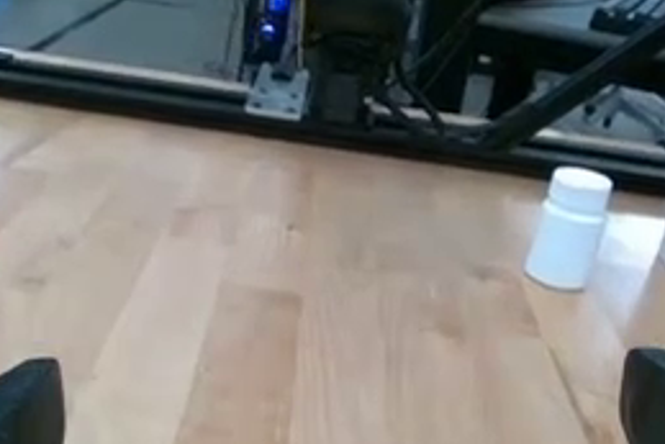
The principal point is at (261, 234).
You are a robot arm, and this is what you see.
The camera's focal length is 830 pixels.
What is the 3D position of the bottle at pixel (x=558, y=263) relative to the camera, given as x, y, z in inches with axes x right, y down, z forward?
(7.7, 0.7, 21.5)
